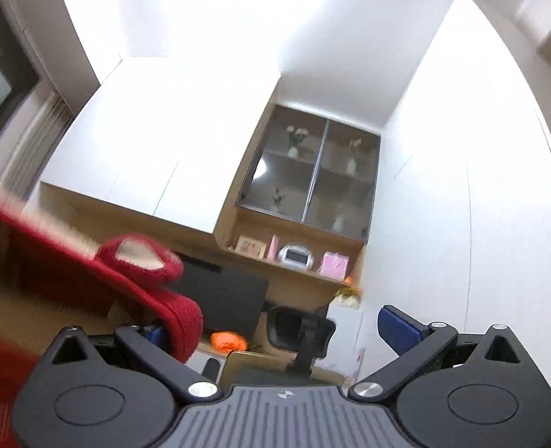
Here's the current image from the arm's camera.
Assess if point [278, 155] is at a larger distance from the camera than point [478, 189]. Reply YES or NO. YES
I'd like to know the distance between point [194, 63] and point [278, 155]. The distance is about 103 cm.
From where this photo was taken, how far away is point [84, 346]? Maybe 6 cm.
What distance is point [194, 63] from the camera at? Depth: 190 cm.
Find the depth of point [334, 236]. The depth is 181 cm.
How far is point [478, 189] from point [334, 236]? Roughly 122 cm in a straight line.
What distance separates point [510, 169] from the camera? Close to 49 cm.
